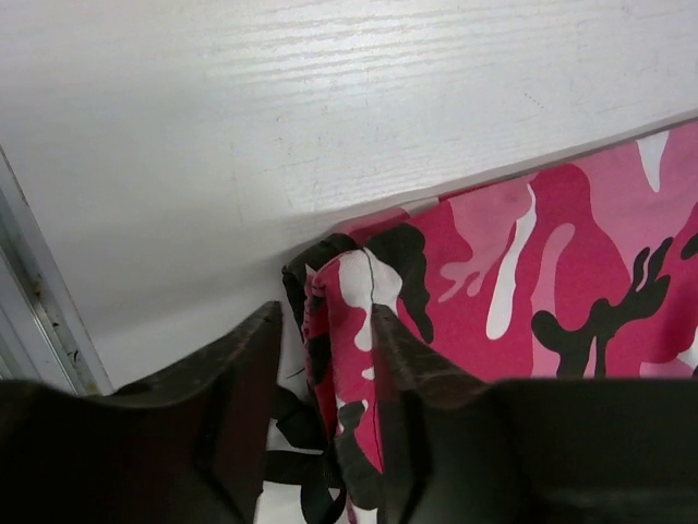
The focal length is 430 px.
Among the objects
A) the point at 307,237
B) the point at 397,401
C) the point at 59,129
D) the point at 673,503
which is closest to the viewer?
the point at 673,503

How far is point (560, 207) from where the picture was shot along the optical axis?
211 millimetres

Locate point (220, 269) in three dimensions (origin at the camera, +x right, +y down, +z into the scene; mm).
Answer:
(-50, 1, 179)

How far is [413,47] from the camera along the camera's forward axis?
174 millimetres

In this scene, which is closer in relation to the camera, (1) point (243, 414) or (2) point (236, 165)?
(1) point (243, 414)

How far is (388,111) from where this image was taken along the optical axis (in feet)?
0.588

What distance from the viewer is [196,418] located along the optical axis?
0.213 feet

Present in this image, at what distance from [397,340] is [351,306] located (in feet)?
0.199

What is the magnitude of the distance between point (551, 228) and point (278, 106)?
0.147 m

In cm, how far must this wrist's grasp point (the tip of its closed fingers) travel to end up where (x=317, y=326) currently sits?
2.8

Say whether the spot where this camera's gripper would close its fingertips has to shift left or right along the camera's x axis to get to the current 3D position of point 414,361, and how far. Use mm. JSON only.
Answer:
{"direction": "right", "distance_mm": 21}

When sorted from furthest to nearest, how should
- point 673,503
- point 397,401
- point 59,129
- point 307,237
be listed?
1. point 307,237
2. point 59,129
3. point 397,401
4. point 673,503

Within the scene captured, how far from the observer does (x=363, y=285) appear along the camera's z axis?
6.49 inches

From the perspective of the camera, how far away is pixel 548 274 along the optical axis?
23.2 cm

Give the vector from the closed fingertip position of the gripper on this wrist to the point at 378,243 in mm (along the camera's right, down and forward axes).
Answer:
(21, -26, 24)

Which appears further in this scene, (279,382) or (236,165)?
(279,382)

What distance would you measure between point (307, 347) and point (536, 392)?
15.6 cm

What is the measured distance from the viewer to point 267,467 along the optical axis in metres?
0.206

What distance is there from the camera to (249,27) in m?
0.152

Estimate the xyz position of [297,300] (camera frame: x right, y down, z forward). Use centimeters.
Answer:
(-1.9, 1.5, 18.6)

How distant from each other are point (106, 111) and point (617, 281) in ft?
0.905

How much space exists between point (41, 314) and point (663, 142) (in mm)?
302

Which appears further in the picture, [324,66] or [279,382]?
[279,382]

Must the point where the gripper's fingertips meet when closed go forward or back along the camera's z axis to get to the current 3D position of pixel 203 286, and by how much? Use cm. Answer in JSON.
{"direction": "forward", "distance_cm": 3.0}

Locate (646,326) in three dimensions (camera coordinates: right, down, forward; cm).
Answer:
(20.0, 4.0, 27.8)

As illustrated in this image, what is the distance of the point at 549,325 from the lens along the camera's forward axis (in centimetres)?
24.7

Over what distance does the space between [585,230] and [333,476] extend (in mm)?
179
